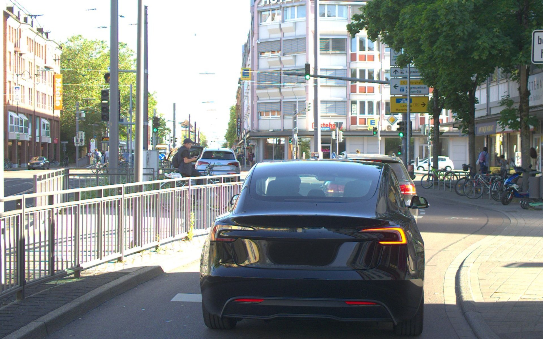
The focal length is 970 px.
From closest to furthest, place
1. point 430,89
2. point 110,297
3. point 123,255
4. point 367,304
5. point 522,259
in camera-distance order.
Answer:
point 367,304, point 110,297, point 123,255, point 522,259, point 430,89

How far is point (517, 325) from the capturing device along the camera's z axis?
853cm

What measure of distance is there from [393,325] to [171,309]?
9.18ft

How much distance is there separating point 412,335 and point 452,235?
410 inches

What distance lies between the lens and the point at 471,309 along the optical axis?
936 centimetres

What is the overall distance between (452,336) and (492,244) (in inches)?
318

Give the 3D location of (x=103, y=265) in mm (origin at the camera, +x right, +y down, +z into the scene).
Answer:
(-1844, 1097, 10768)

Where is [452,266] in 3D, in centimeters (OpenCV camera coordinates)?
(244, 133, 1293)

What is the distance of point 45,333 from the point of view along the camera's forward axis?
7632 millimetres

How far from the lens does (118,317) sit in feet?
29.0

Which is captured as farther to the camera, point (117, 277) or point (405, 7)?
point (405, 7)

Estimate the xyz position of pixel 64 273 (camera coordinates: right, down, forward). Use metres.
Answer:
(-2.06, 1.07, 9.71)

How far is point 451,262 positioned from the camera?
13.4 metres

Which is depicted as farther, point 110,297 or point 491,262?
point 491,262

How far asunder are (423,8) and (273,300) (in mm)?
24069

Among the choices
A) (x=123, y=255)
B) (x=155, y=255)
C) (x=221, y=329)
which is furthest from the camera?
(x=155, y=255)

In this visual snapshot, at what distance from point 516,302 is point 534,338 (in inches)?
83.5

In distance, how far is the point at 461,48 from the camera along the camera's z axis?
2789cm

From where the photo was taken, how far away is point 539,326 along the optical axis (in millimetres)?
8422

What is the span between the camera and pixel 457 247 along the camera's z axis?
605 inches

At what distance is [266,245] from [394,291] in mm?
1015

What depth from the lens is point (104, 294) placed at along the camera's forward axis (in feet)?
31.1

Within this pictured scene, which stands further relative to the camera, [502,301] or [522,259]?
[522,259]
